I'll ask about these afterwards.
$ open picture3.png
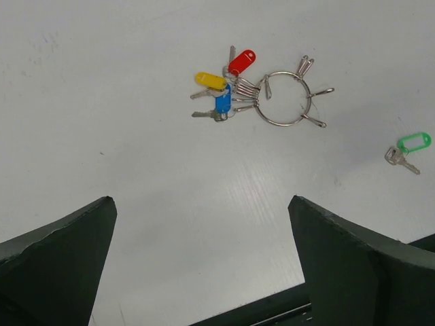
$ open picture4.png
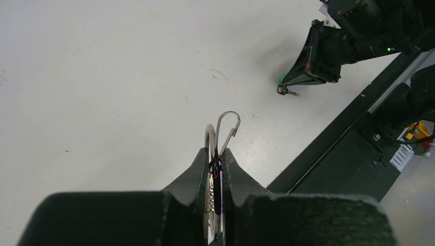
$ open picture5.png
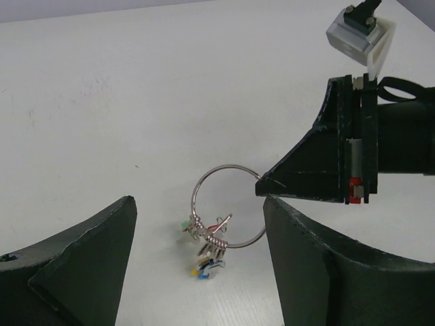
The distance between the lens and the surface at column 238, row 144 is 50.0 cm.
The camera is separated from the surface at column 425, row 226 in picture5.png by 45.5 cm.
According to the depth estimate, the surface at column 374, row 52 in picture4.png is 31.9 cm from the camera.
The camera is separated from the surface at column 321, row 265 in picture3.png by 10.9 cm.
